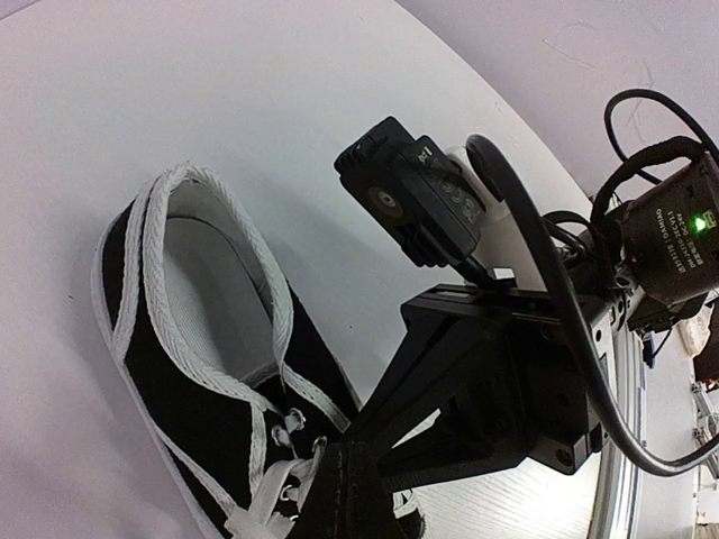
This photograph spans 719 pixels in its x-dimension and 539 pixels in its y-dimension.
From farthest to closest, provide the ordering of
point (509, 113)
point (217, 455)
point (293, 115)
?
point (509, 113)
point (293, 115)
point (217, 455)

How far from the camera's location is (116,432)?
5.61 inches

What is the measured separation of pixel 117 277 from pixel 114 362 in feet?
0.202

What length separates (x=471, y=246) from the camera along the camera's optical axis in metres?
0.127

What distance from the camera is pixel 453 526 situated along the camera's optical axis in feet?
0.691

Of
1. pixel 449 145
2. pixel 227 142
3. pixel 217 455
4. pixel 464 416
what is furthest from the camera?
pixel 449 145

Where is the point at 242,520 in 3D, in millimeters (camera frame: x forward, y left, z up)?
(113, 38, -93)

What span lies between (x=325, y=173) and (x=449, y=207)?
6.39 inches

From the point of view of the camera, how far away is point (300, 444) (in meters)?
0.131

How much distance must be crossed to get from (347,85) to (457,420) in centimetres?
29.6

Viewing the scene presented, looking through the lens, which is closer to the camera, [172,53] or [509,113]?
[172,53]

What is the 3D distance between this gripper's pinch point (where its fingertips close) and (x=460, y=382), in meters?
0.052

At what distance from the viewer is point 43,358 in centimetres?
13.6

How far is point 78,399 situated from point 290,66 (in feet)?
0.960

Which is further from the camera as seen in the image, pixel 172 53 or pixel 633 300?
pixel 172 53

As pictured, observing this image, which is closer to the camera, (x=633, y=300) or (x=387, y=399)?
(x=387, y=399)

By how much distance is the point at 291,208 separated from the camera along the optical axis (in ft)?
0.798

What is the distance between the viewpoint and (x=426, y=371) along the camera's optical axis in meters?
0.133

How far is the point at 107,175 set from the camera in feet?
0.606

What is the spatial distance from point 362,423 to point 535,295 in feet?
0.269

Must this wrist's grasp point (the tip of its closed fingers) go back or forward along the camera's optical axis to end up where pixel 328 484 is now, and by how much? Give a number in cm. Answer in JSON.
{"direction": "back", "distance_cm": 2.1}

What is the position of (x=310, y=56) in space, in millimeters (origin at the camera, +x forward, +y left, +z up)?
(320, 35, 192)

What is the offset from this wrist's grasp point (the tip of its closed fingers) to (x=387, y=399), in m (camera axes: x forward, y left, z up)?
(0.042, -0.015, 0.002)

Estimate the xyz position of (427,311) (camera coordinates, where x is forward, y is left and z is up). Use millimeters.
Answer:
(166, -35, -22)

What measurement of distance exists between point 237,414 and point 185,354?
1.09 inches

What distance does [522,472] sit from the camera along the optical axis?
0.856 feet

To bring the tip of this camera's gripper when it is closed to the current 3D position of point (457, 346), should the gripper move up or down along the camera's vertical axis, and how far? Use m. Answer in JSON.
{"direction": "up", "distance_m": 0.023}
